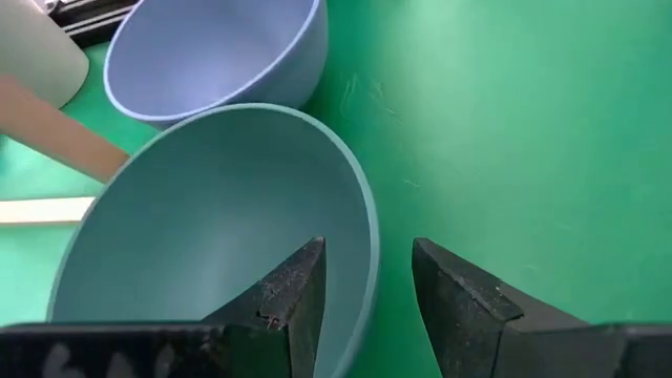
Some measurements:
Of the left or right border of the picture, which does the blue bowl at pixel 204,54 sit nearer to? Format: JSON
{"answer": "left"}

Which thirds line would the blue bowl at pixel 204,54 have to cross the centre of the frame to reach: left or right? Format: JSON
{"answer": "right"}

